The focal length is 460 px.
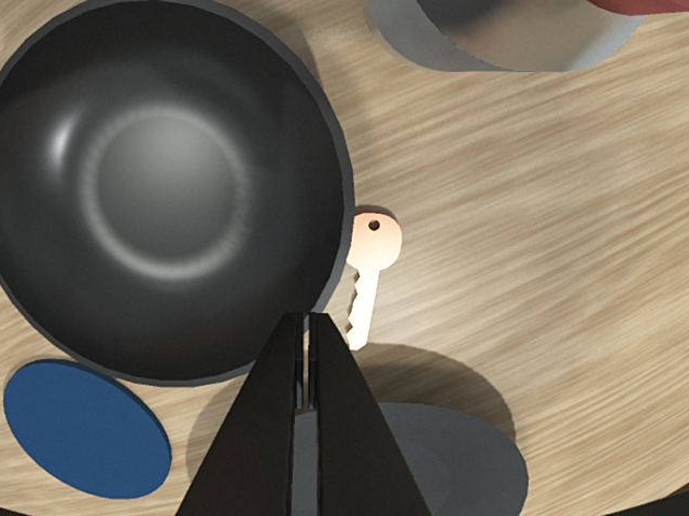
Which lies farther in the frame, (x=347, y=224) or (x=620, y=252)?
(x=620, y=252)

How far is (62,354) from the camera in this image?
0.169 metres

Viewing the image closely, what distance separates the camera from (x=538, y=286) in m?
0.170

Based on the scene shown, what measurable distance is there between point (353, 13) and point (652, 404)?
237 millimetres

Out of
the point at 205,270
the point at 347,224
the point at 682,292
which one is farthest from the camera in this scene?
the point at 682,292

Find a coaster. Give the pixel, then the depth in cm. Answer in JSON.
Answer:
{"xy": [87, 429], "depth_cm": 18.1}

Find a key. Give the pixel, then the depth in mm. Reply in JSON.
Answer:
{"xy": [368, 261], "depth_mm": 158}

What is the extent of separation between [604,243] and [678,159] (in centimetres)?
5.0

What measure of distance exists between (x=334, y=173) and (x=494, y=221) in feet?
0.219

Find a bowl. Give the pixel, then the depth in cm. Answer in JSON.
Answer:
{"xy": [160, 188], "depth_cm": 14.2}

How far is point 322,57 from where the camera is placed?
13.4cm

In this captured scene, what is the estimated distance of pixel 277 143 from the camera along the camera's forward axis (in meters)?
0.136

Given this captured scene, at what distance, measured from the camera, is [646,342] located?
0.186 meters

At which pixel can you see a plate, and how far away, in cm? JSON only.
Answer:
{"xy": [438, 460], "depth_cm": 19.7}

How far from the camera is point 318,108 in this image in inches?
4.41

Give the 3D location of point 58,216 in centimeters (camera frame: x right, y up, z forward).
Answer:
(-9.9, 1.5, 13.9)

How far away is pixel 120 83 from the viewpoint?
126 millimetres

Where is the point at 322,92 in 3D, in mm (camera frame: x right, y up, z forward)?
(-5, 41, 110)

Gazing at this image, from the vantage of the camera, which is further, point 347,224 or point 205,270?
point 205,270

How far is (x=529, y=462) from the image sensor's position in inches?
8.22

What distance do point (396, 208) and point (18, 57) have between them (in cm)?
12.8
